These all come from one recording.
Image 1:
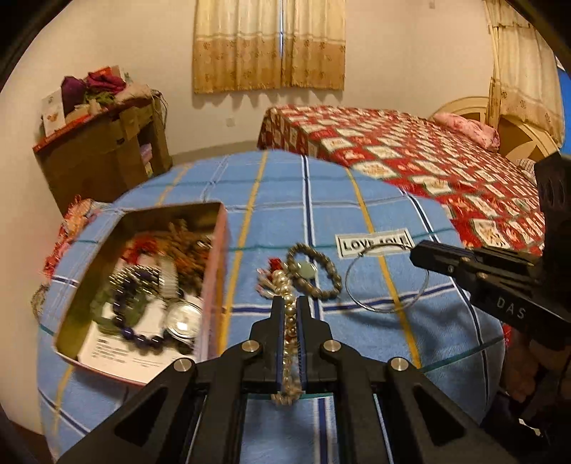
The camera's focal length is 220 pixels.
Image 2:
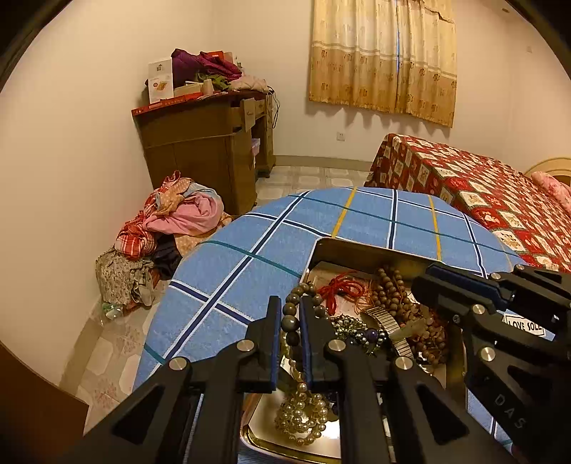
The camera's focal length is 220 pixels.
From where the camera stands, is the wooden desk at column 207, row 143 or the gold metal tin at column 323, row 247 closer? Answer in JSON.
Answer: {"estimate": "gold metal tin"}
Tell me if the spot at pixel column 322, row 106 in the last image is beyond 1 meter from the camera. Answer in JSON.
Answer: {"estimate": true}
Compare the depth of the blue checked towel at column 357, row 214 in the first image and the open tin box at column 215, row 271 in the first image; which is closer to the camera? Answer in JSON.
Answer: {"estimate": "open tin box"}
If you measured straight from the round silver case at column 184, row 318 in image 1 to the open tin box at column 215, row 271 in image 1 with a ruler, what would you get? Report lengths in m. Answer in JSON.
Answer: {"estimate_m": 0.047}
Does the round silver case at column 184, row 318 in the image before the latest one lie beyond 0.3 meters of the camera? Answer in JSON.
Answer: {"estimate": false}
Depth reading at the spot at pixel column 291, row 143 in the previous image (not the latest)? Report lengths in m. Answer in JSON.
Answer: {"estimate_m": 0.841}
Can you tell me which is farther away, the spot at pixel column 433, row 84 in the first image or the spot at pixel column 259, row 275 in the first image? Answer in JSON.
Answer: {"estimate": "spot at pixel column 433, row 84 in the first image"}
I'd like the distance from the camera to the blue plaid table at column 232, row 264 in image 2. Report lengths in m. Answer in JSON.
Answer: {"estimate_m": 0.240}
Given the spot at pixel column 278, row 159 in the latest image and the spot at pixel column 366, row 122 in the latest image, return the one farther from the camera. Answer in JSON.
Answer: {"estimate": "spot at pixel column 278, row 159 in the latest image"}
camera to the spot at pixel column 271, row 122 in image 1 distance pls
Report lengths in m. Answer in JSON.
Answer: {"estimate_m": 1.122}
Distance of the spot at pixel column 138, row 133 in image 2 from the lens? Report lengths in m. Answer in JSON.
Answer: {"estimate_m": 0.893}
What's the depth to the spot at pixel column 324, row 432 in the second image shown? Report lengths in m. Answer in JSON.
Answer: {"estimate_m": 0.115}
